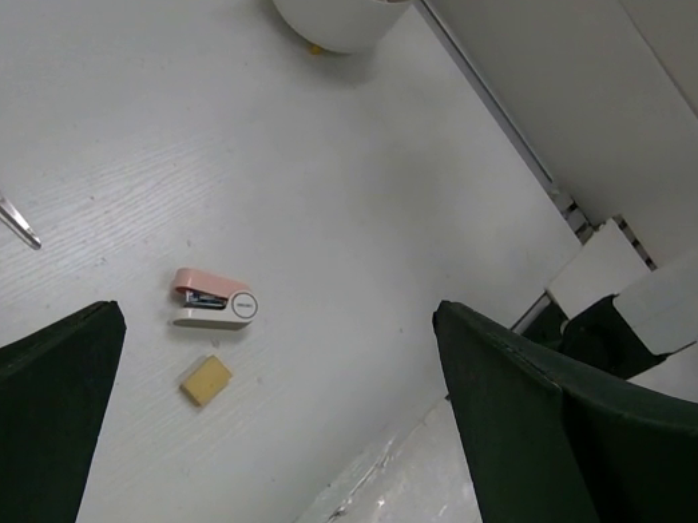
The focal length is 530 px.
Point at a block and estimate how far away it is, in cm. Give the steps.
Pixel: (210, 377)
Edges: (190, 398), (223, 365)
Apparent size = √((223 − 190)² + (398 − 365)²) = 47 px
Physical size ≈ 3.3 cm
Distance = focal length × physical size / apparent size = 530 × 3.3 / 47 = 37.2 cm
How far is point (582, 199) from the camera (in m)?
0.707
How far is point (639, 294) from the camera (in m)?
0.399
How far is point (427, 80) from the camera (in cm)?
62.8
